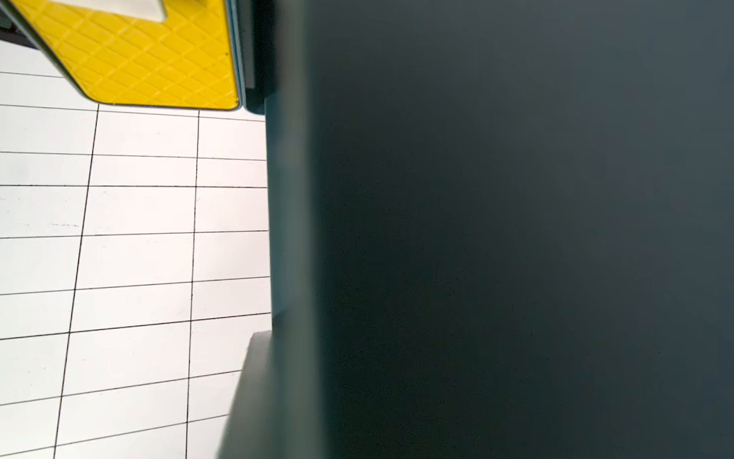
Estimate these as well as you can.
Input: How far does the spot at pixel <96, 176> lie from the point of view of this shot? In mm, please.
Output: 582 mm or so.
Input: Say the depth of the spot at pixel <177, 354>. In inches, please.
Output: Roughly 22.4 in.
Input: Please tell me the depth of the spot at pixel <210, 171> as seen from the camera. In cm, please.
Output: About 63.7 cm.
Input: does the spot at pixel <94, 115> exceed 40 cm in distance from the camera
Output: Yes.
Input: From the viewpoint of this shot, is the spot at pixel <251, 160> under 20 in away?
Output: No.
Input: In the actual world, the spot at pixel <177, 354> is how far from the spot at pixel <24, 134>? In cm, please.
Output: 42.7 cm or so.
